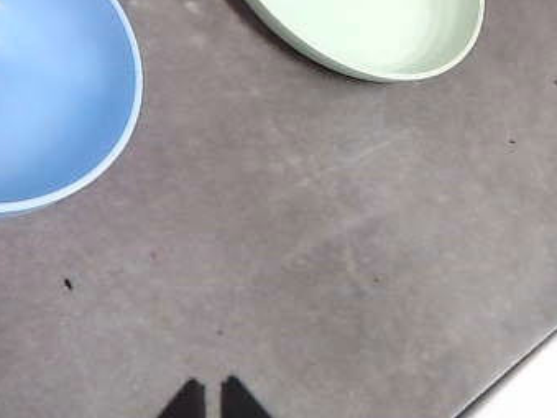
Along the optical axis, pixel (x=483, y=249) is offset behind pixel (x=321, y=400) by 94 mm.
The nearer to the camera, of pixel (x=161, y=65) and pixel (x=18, y=81), is pixel (x=18, y=81).
The estimated distance from pixel (x=161, y=65) to pixel (x=18, y=81) is 82 mm.
The Euclidean distance from pixel (x=74, y=336) to pixel (x=483, y=249) measures 255 mm.
Between pixel (x=475, y=257) and pixel (x=2, y=81), the object deeper in the scene is pixel (x=475, y=257).
In this image, the depth of pixel (x=74, y=336) is roughly 312 mm.
The actual distance between pixel (x=321, y=400) and pixel (x=475, y=257) is close to 145 mm.
